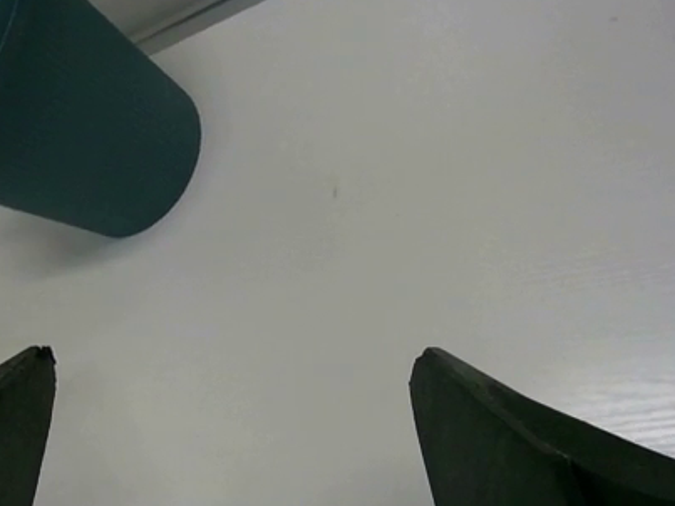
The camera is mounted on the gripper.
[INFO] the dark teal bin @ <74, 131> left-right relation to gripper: left
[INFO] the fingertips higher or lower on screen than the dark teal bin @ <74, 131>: lower
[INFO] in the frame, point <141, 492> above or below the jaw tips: below
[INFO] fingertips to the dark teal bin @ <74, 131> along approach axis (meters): 0.313
